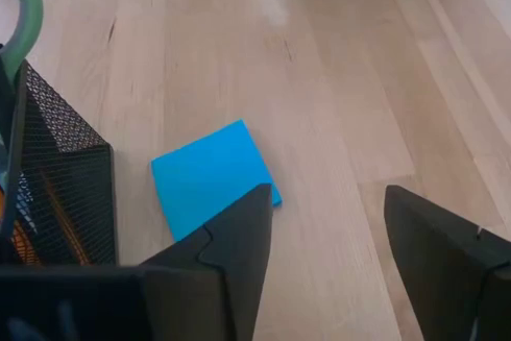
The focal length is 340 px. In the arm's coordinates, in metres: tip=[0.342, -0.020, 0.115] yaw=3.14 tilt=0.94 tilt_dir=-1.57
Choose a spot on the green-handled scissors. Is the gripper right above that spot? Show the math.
Green-handled scissors: at (16, 49)
Spot straight below the gripper: (314, 291)
Gap right in the picture: about -0.146 m
Gap up in the picture: about 0.084 m
Picture right, in the arm's axes = (cos(yaw), sin(yaw)) = (cos(3.14), sin(3.14)) = (-1.000, 0.002)
Picture up, in the arm's axes = (-sin(yaw), cos(yaw)) = (-0.002, -1.000)
Move = gap right * picture right + gap up * picture up = -0.146 * (-1.000, 0.002) + 0.084 * (-0.002, -1.000) = (0.146, -0.084) m
New position = tip + move = (0.342, -0.020) + (0.146, -0.084) = (0.488, -0.104) m
Length of the move = sqrt(0.146^2 + (-0.084)^2) = 0.168 m
Lined up (within 0.02 m)? 0.168 >= 0.02, so no
